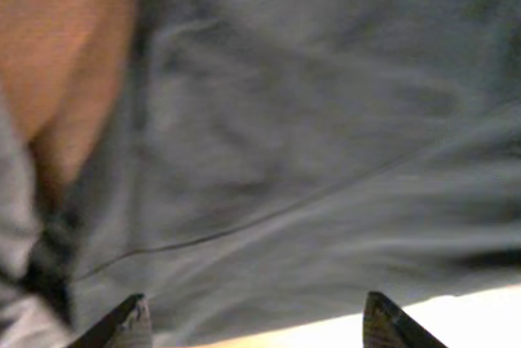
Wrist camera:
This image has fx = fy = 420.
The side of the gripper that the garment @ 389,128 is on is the right.
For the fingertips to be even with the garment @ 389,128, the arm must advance 132 millimetres.
